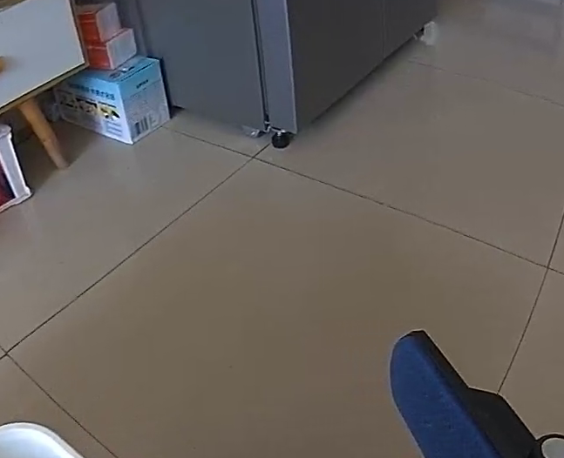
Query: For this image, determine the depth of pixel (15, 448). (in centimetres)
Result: About 33.0 cm.
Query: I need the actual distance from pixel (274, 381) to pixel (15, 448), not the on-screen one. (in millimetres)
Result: About 392 mm.
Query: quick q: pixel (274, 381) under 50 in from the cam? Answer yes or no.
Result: Yes.
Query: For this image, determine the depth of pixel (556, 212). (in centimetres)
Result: About 88.6 cm.
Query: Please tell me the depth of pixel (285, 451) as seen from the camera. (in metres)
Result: About 0.601 m.
